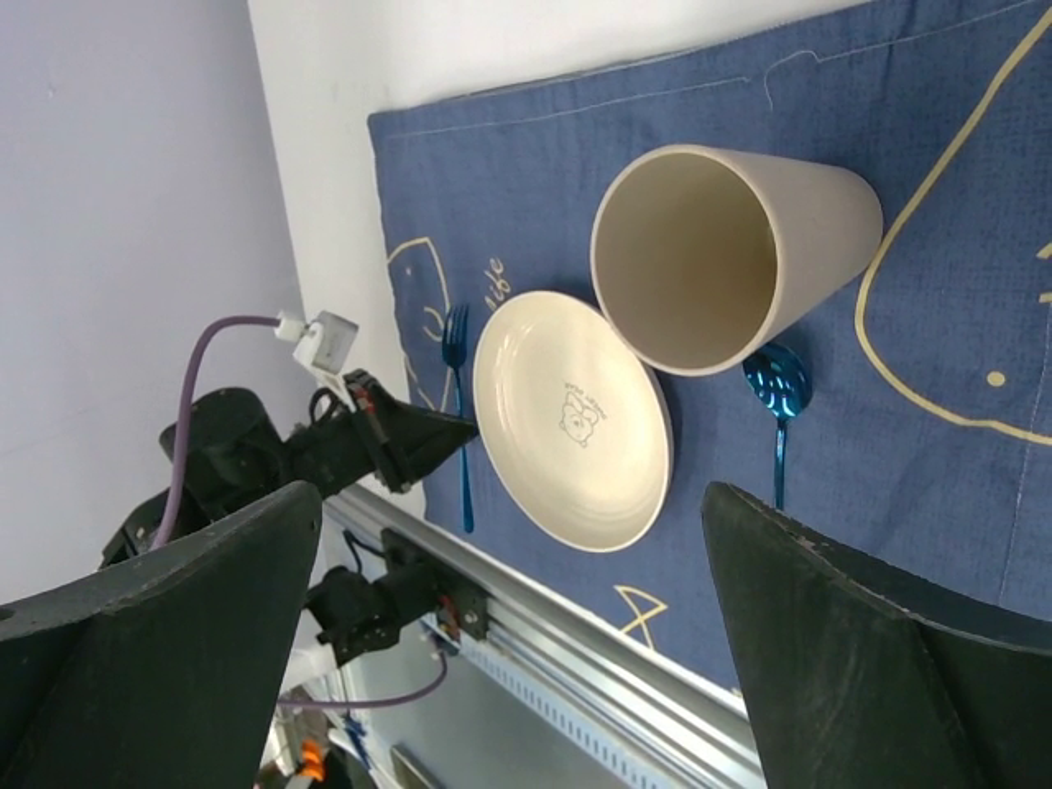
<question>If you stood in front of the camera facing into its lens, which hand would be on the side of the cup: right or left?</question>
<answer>Left.</answer>
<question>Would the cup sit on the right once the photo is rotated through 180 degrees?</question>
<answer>No.</answer>
